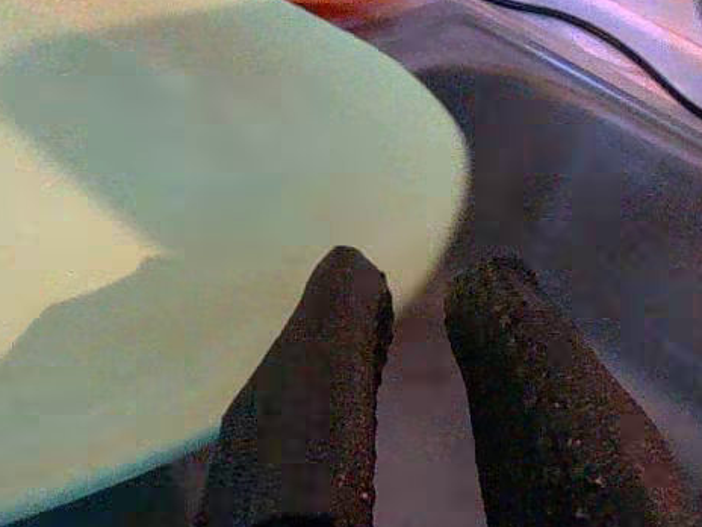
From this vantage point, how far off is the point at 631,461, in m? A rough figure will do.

0.06 m from the camera.

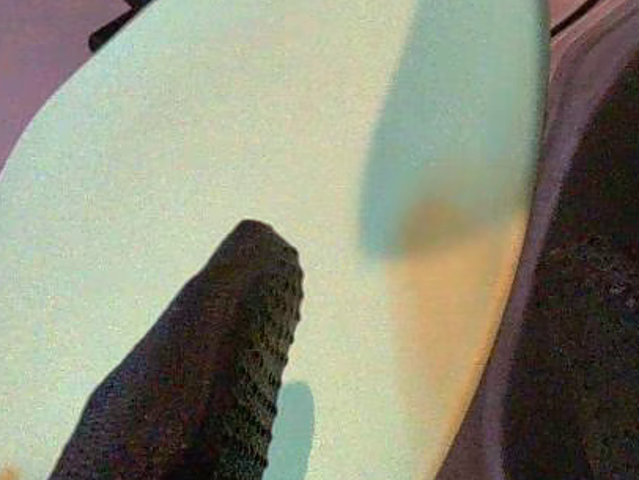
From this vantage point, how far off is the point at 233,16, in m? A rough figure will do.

0.22 m from the camera.

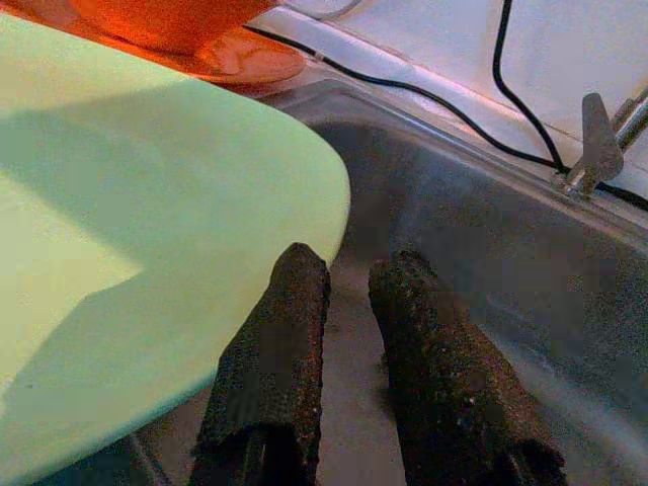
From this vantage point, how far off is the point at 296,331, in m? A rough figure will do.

0.07 m from the camera.

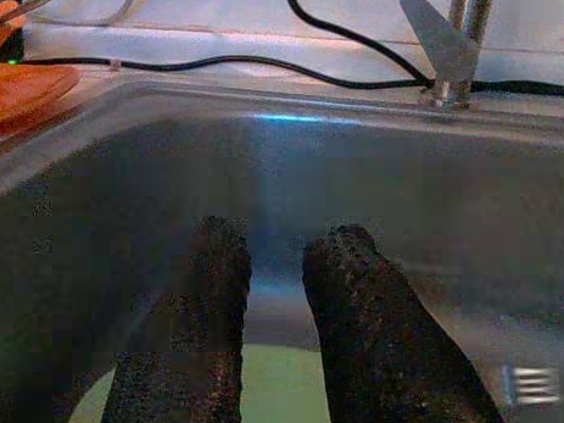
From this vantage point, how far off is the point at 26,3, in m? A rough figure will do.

0.27 m from the camera.

